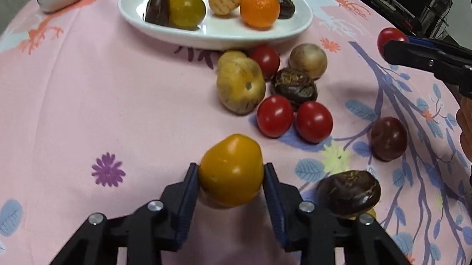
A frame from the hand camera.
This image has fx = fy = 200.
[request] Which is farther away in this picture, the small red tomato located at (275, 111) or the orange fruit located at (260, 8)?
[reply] It's the orange fruit.
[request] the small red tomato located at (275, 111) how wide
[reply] Something like 0.028 m.
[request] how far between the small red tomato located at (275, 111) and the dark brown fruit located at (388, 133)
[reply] roughly 0.110 m
